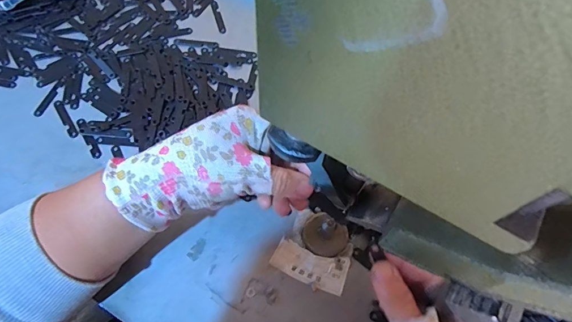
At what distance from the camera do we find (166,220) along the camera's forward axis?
0.917 ft

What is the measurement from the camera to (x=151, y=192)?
9.99 inches

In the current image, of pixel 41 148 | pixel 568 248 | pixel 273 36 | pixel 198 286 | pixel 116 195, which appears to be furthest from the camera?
pixel 41 148

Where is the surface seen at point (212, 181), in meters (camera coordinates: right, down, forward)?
(-0.050, 0.014, 0.250)

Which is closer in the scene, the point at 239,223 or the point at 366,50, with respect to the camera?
the point at 366,50

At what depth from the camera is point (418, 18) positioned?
0.219ft

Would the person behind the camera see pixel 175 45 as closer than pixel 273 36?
No

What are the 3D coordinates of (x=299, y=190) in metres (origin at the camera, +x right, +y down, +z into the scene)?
(0.010, 0.022, 0.278)

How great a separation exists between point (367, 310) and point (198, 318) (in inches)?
5.75

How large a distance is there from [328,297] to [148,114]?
0.835 feet

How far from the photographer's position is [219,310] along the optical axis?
31.9 centimetres

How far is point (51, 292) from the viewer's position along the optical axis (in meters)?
0.261

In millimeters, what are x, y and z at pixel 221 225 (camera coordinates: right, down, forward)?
(-61, 61, 348)

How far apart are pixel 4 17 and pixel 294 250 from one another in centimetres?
43.6

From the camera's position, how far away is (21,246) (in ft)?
0.831

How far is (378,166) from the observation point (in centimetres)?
11.5

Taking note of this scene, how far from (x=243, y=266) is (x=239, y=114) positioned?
144mm

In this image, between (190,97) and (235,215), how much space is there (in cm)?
14.0

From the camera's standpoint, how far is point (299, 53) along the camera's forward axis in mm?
94

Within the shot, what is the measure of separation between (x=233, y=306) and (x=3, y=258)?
0.566 ft

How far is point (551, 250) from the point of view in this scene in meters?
0.119

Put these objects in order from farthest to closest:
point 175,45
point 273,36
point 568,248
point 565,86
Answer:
1. point 175,45
2. point 568,248
3. point 273,36
4. point 565,86

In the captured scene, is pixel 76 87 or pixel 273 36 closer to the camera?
pixel 273 36
